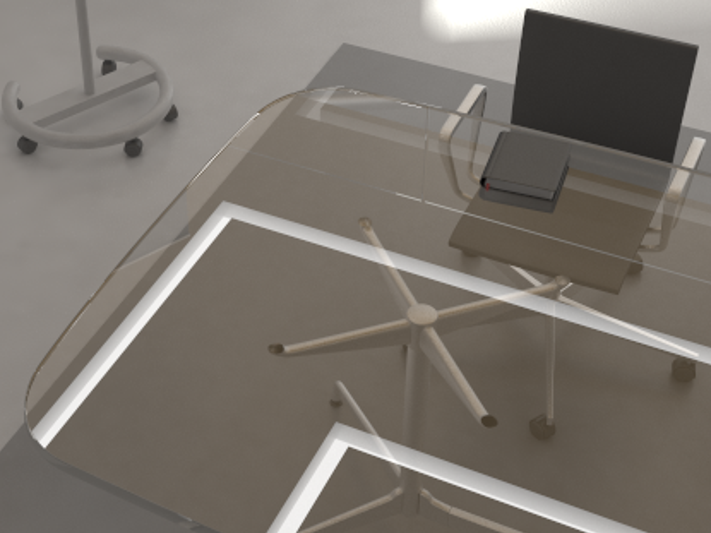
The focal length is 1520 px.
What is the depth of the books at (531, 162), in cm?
334.3
